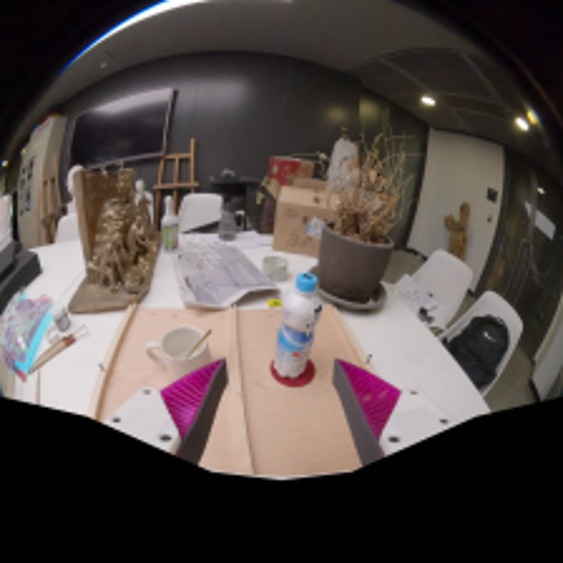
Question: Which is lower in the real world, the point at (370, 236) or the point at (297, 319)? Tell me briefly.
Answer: Of the point at (370, 236) and the point at (297, 319), the point at (297, 319) is lower.

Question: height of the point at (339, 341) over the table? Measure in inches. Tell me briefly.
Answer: Measured up from the table, the point at (339, 341) is at 0.0 in.

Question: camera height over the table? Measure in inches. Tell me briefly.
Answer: The camera is 13.6 in above the table.

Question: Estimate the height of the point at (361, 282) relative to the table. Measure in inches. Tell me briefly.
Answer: The point at (361, 282) is 3.4 in above the table.

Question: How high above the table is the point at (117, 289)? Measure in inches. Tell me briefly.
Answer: Measured up from the table, the point at (117, 289) is at 1.0 in.

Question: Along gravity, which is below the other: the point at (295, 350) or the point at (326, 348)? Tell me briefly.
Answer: Of the point at (295, 350) and the point at (326, 348), the point at (326, 348) is lower.

